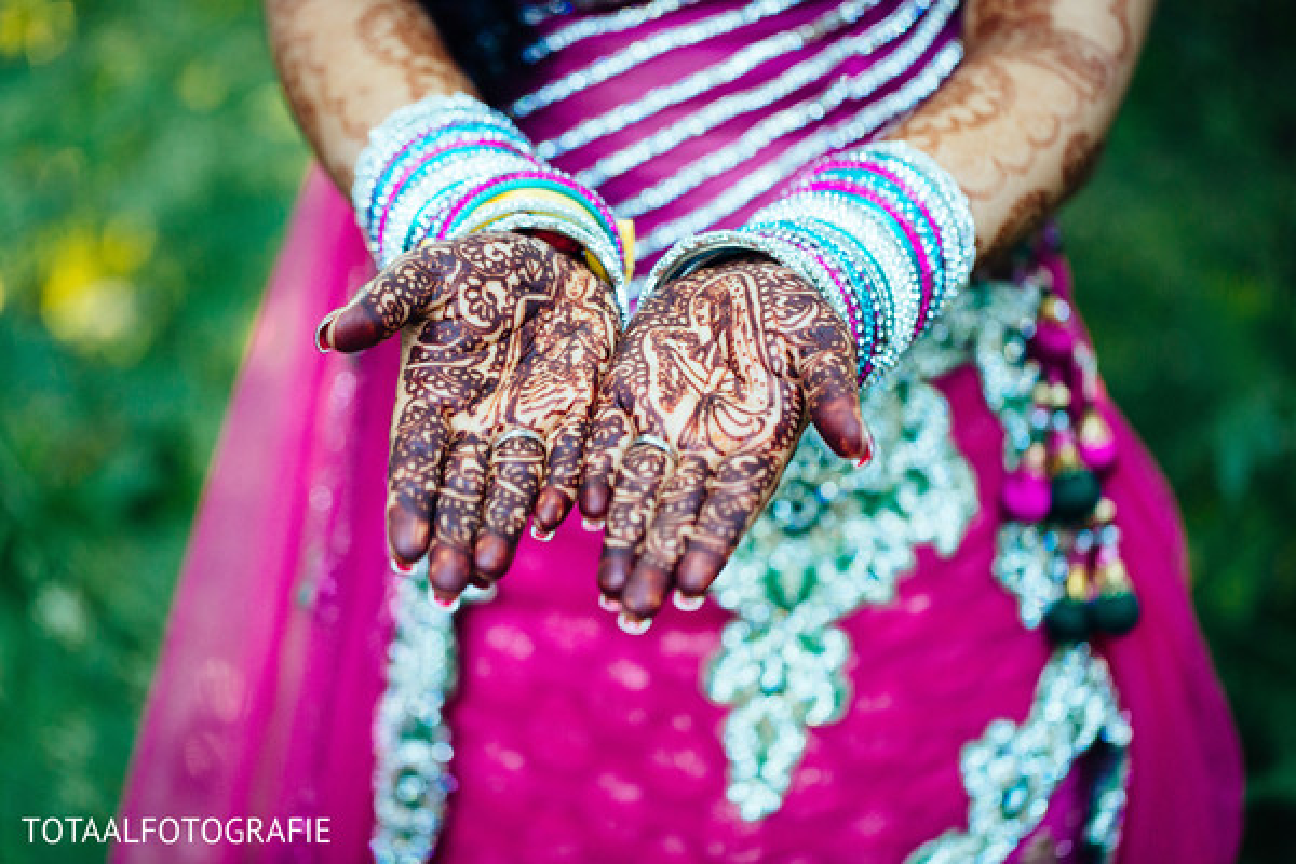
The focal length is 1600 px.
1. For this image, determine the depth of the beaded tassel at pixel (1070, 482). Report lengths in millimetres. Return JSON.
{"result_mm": 906}
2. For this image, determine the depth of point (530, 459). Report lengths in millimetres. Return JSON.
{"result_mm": 671}
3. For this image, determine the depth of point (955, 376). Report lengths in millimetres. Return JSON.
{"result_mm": 907}
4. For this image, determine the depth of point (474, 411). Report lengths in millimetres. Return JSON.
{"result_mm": 688}
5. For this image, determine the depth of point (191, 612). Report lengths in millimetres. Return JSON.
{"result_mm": 1111}
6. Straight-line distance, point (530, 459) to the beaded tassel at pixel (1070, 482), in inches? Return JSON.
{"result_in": 14.7}
